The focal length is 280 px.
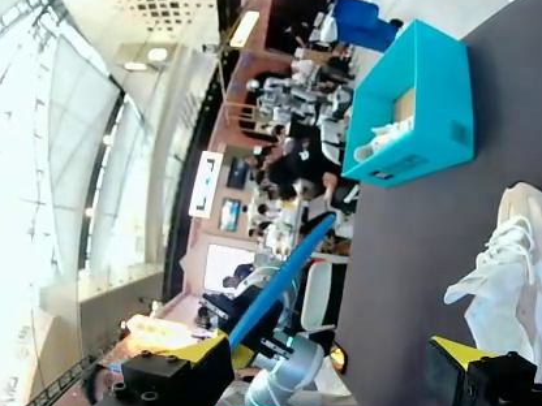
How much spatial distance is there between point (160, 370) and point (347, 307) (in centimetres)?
90.6

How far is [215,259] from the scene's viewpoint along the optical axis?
6.697 m

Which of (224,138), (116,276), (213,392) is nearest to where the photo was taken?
(213,392)

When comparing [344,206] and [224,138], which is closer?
[344,206]

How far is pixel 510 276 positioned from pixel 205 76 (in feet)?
25.371

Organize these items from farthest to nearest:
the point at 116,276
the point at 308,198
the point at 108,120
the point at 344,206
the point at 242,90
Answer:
the point at 242,90 → the point at 116,276 → the point at 108,120 → the point at 308,198 → the point at 344,206

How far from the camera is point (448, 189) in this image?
46.0cm

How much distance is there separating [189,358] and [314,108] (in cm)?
496.2

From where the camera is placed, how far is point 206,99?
23.190 ft

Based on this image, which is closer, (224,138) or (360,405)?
(360,405)

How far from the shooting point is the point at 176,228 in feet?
23.105

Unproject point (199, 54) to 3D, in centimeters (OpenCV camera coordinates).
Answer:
(-200.1, -386.1, 623.1)

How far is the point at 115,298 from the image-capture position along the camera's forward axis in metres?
5.260

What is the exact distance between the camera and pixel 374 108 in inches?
30.63

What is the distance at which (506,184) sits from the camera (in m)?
0.306

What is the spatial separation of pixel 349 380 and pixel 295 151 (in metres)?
1.680

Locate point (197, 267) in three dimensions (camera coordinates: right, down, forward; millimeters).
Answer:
(-1938, 1583, 6778)

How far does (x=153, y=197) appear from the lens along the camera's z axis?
6460mm

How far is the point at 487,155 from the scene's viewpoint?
14.05 inches

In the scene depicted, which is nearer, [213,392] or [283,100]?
[213,392]

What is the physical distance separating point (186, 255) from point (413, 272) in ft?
22.677

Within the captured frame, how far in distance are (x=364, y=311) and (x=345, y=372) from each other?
235 mm

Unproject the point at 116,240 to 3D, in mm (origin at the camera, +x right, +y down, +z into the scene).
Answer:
(-3685, 710, 5708)
